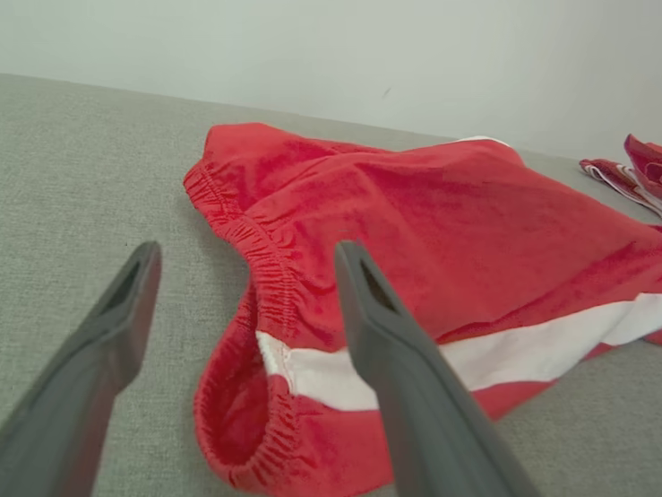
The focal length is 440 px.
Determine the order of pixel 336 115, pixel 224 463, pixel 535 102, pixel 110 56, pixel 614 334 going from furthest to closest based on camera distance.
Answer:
pixel 535 102 → pixel 336 115 → pixel 110 56 → pixel 614 334 → pixel 224 463

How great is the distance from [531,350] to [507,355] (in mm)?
13

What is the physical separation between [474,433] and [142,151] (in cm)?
28.1

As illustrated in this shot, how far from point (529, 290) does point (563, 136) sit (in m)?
0.666

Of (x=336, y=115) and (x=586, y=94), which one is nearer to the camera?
(x=336, y=115)

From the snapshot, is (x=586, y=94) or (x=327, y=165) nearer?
(x=327, y=165)

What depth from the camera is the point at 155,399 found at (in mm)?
158

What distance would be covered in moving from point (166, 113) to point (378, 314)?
332 millimetres

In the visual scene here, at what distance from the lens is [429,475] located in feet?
0.212

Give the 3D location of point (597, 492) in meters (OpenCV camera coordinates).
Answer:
(0.110, 0.102, 0.201)

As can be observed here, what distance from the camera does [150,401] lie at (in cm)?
15.7

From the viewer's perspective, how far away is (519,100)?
0.734m

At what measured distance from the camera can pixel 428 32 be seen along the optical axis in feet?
2.067

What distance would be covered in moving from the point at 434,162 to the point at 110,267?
0.163m

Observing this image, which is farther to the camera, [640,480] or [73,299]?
[640,480]

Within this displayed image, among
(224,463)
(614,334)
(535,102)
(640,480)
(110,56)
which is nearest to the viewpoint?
(224,463)

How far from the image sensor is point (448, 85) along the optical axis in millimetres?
686

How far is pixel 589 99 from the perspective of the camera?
767 mm

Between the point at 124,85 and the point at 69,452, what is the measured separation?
600mm

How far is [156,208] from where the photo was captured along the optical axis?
0.236 m

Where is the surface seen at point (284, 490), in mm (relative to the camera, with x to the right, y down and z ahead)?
(-16, 81, 144)

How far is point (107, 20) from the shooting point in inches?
19.46

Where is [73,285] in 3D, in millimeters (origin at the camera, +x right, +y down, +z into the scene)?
(-118, 17, 179)
